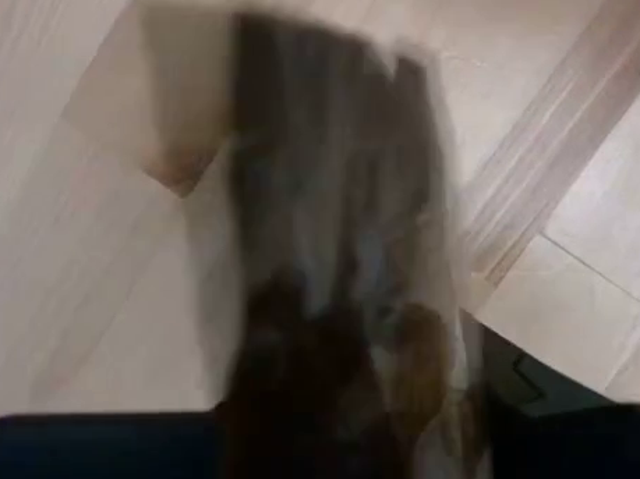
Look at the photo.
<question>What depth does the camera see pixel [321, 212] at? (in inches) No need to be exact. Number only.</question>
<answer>5</answer>
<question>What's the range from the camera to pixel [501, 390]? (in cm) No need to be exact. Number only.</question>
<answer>6</answer>
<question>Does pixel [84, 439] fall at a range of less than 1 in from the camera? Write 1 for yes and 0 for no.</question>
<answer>0</answer>
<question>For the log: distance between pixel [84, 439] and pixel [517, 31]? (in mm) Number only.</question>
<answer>140</answer>
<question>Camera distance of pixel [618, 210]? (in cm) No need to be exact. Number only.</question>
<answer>13</answer>
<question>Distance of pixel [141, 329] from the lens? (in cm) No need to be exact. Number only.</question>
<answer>14</answer>
